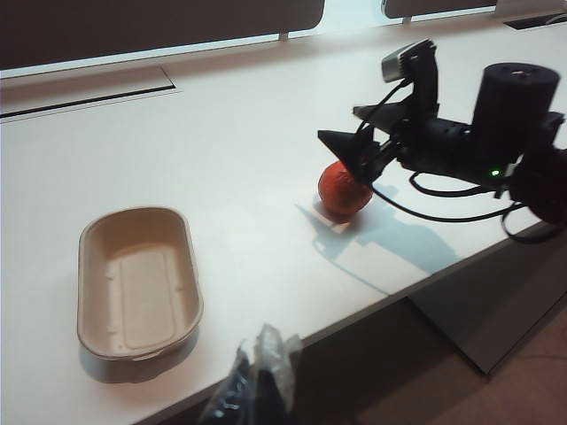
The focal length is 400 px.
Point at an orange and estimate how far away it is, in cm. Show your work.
Location: (344, 192)
Edges: (321, 174), (359, 209)
Size in pixels = √((359 - 321)² + (209 - 174)²) = 52 px
Actual size ≈ 7.0 cm
Distance = focal length × actual size / size in pixels = 400 × 7.0 / 52 = 53.8 cm
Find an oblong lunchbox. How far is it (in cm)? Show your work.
Location: (137, 288)
Edges: (139, 208), (139, 367)
Size in pixels = 367 - 208 = 159 px
Actual size ≈ 18.1 cm
Distance = focal length × actual size / size in pixels = 400 × 18.1 / 159 = 45.5 cm
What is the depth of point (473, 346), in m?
1.166
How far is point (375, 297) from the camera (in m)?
0.476
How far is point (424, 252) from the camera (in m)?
0.534
